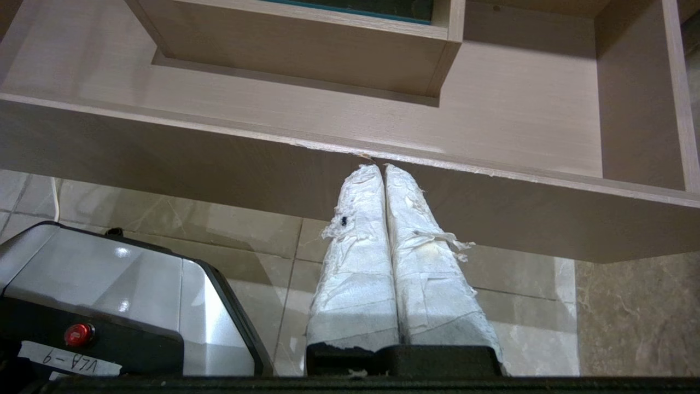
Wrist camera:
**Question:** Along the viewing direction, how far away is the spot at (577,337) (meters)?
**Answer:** 0.635 m

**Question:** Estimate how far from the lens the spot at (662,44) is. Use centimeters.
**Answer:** 41.3 cm

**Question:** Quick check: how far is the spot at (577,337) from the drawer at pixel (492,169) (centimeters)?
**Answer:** 55.6 cm

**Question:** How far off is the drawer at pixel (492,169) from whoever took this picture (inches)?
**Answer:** 10.4 in

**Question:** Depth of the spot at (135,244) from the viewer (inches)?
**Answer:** 17.4 in

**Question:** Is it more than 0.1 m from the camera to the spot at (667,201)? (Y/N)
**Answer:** Y

